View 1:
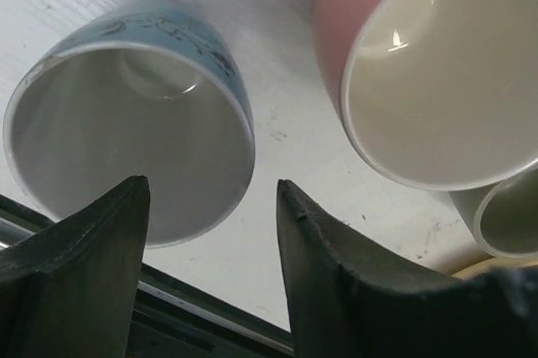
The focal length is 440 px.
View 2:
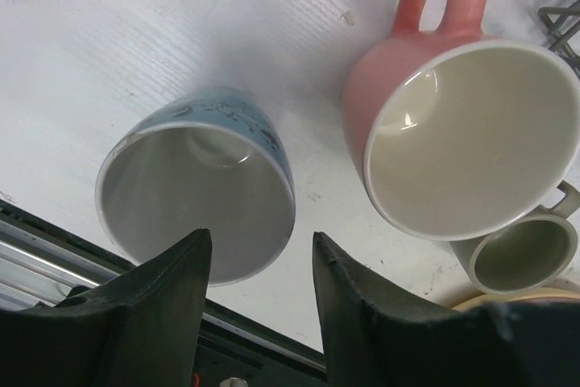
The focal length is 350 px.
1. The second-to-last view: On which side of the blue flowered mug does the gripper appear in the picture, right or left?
right
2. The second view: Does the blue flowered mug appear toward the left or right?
left
